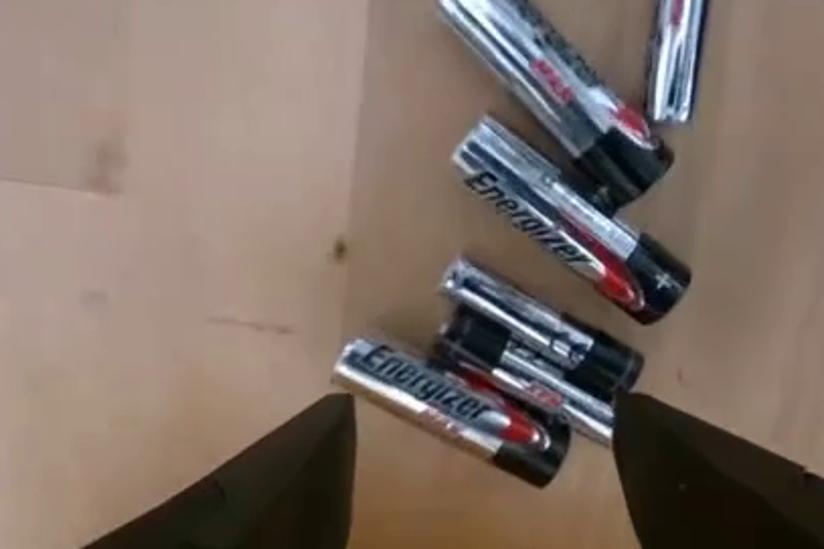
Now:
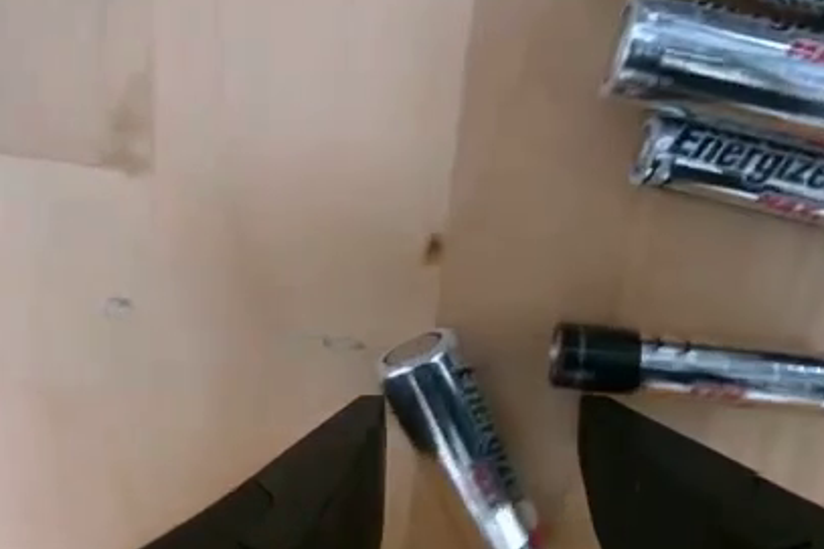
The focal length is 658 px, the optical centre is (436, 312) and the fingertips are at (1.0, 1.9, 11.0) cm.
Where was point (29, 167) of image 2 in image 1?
[27, 190]
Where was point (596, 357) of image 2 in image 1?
[475, 333]
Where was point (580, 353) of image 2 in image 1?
[463, 331]
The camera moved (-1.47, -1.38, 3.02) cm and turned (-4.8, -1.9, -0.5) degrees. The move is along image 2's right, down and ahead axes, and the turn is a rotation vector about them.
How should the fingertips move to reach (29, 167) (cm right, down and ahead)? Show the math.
Match in image 1: (27, 190)
Lens distortion: small
With the camera's turn undone = (27, 190) rotated by (4.8, 1.9, 0.5) degrees = (50, 131)
Shift in y = 131 - 167 = -36 px
Pixels from centre = 131 - 312 = -181 px
Depth = (focal length × move down - pixels from centre × move ahead) / shift = (658 × (-1.38) - (-181) × 3.02) / (-36) = (-908.04 - (-546.62)) / (-36) = -361.42 / (-36) = 10.0 cm
Right of the camera = (x - centre x) × depth / focal length = (29 - 436) × 10.0 / 658 = -6.2 cm
Down from the camera = (y - centre y) × depth / focal length = (167 - 312) × 10.0 / 658 = -2.2 cm
From the fingertips = (right, down, depth) - fingertips = (-6.2, -2.2, 10.0) - (1.0, 1.9, 11.0) = (-7.2, -4.1, -1.0) cm
Is that point where the fingertips would close? no
